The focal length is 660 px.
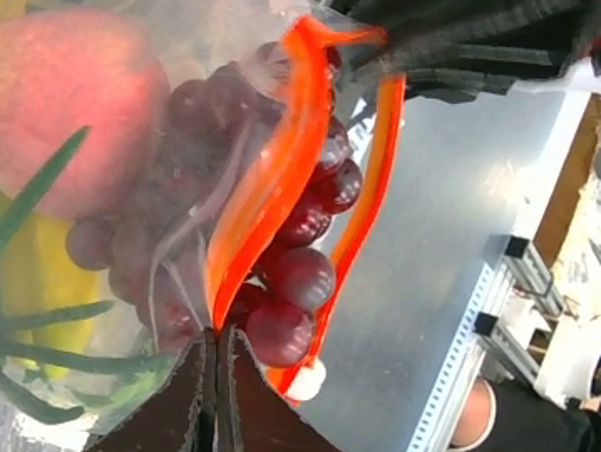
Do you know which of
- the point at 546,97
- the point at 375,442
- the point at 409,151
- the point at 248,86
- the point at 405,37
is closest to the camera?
the point at 248,86

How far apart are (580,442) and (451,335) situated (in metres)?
0.371

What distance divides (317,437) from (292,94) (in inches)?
4.72

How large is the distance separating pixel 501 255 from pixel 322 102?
75.3 cm

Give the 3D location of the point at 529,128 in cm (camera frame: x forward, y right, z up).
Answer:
(88.2, 28.9, 12.4)

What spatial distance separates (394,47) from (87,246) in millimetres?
134

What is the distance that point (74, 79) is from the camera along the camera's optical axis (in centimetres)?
19.5

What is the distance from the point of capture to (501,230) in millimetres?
884

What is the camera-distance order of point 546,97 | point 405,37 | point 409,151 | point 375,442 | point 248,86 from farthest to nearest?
point 546,97 > point 375,442 > point 409,151 > point 405,37 > point 248,86

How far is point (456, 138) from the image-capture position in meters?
0.731

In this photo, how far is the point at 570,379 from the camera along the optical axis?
1095 mm

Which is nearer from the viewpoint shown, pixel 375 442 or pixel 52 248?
pixel 52 248

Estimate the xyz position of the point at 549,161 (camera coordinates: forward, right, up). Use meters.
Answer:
(0.959, 0.342, 0.088)

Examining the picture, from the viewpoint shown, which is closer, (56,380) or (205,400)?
(205,400)

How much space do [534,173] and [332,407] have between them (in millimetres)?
467

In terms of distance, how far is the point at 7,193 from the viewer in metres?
0.203

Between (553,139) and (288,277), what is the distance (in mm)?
840

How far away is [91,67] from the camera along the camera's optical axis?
0.195 m

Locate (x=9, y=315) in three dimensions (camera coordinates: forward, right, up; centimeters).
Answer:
(20.7, -9.7, -3.0)

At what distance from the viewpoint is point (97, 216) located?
197 mm

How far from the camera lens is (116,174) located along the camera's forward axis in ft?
0.639

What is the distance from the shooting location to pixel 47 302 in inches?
7.96
